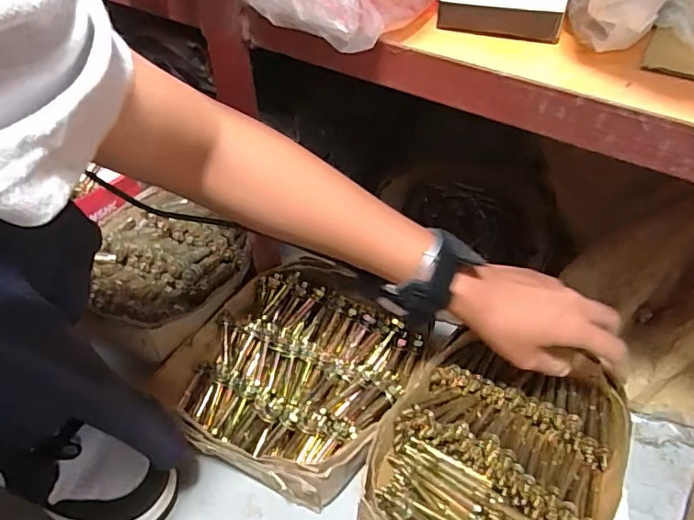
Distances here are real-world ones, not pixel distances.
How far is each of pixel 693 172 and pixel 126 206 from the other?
560 mm

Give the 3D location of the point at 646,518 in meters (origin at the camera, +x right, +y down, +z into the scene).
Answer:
(0.248, 0.214, 0.429)

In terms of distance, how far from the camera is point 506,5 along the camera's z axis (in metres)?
0.32

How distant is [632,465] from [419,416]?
7.90 inches

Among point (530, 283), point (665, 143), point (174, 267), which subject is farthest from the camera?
point (174, 267)

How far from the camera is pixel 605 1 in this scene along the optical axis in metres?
0.28

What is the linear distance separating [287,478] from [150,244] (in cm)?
30.9

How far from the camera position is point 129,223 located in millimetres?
624

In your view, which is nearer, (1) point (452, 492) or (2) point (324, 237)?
(2) point (324, 237)

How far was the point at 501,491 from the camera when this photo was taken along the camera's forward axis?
1.335ft

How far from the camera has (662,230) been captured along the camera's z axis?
47.9cm

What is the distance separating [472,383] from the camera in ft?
1.52

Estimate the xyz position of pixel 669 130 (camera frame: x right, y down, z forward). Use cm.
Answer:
(15.9, -6.4, 25.7)

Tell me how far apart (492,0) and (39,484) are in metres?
0.49

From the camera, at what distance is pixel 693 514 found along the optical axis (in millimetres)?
393

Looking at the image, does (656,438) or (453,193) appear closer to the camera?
(656,438)

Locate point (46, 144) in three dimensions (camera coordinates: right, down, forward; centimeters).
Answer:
(-9.6, -3.7, 16.6)

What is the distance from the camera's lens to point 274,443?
17.43 inches

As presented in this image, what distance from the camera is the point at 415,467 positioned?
0.41 meters

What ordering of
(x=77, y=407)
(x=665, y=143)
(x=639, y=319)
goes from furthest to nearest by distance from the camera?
(x=639, y=319) → (x=77, y=407) → (x=665, y=143)

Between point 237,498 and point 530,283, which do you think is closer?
point 530,283

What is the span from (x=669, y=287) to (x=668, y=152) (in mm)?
267

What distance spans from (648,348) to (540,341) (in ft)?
0.50
